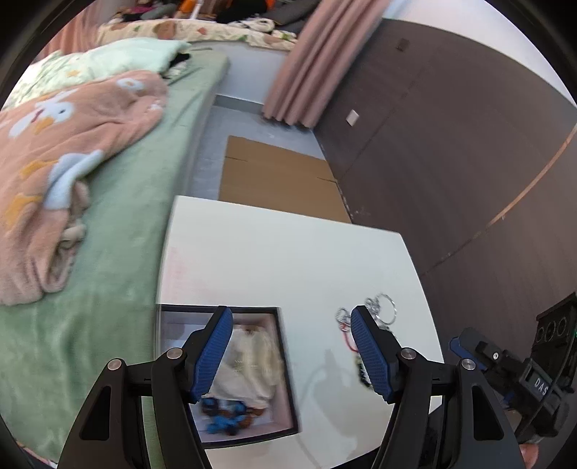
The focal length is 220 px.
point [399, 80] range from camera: 0.791 m
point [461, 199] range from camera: 0.585 m
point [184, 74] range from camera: 0.524 m
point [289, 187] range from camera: 1.107 m
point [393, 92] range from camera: 0.840 m
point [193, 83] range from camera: 0.520 m
